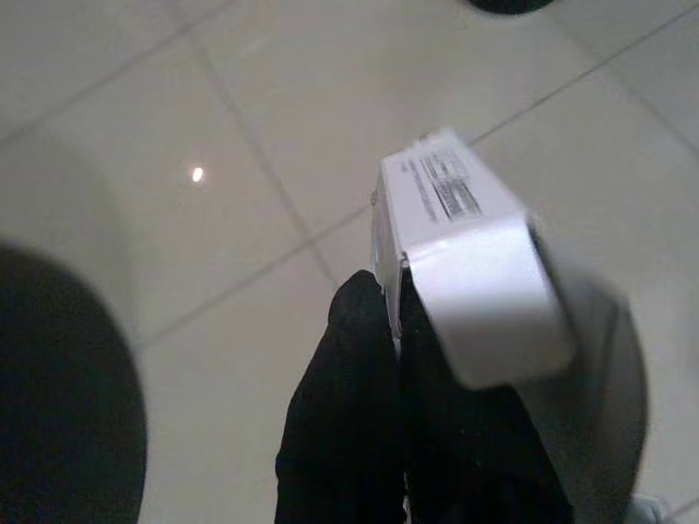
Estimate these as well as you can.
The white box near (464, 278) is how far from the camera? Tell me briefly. 71 millimetres, roughly.
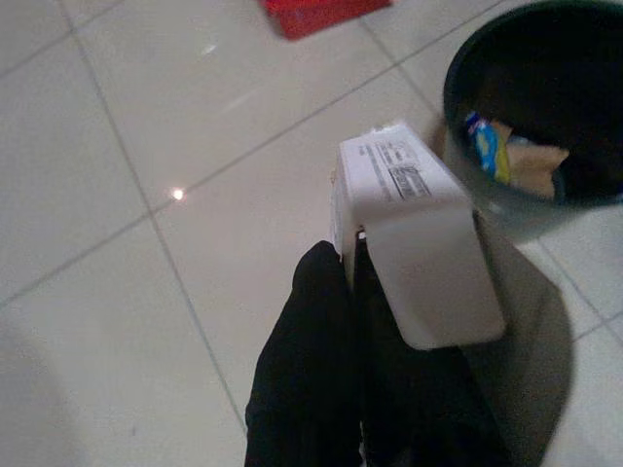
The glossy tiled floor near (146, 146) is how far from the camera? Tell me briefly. 820 millimetres, roughly.
